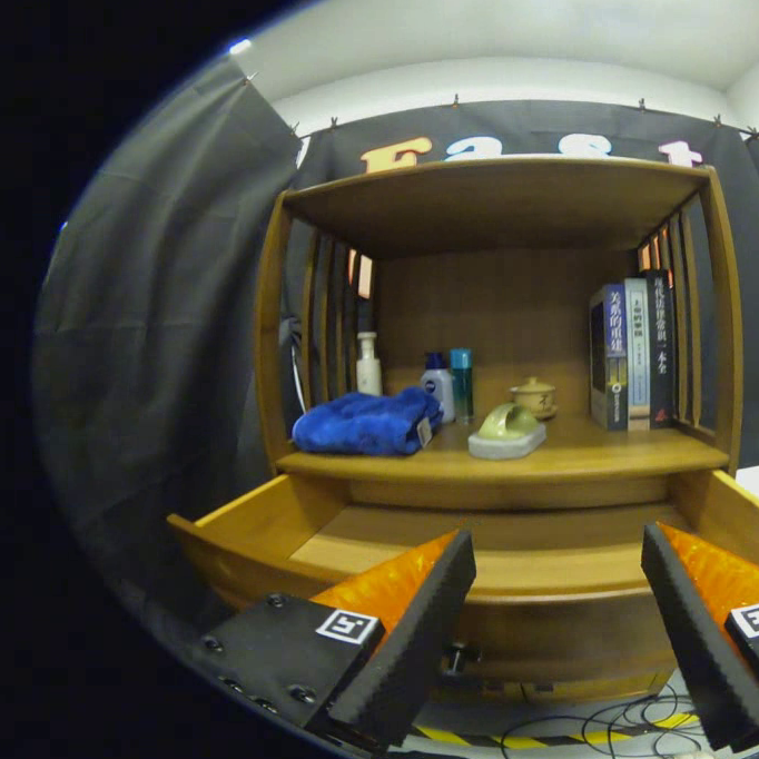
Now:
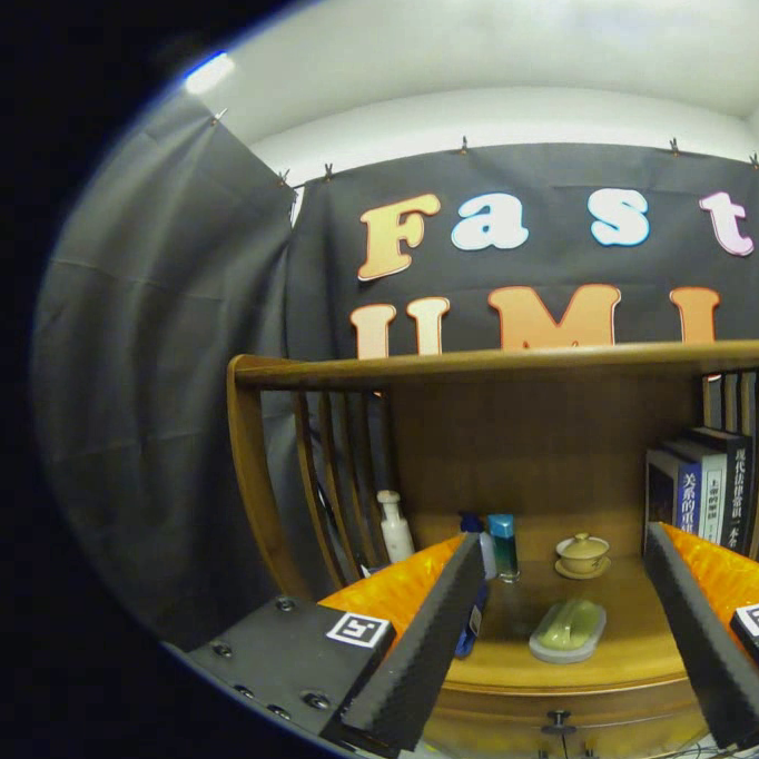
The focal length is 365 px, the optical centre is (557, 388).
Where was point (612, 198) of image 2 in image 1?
[581, 141]
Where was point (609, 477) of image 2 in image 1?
[558, 332]
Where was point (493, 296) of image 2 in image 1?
hidden
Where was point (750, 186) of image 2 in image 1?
[710, 139]
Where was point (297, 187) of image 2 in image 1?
[304, 137]
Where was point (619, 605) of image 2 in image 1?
[561, 433]
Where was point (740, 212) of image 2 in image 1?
[697, 157]
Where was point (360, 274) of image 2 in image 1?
hidden
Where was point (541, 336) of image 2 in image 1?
hidden
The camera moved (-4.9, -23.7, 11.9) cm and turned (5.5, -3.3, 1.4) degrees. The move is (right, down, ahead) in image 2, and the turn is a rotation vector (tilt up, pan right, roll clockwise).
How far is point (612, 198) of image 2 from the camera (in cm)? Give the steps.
Match in image 1: (581, 141)
Lens distortion: too large to triangulate
Depth ≈ 101.0 cm
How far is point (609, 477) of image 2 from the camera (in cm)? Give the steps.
Match in image 1: (558, 332)
Lens distortion: too large to triangulate
Depth ≈ 61.1 cm
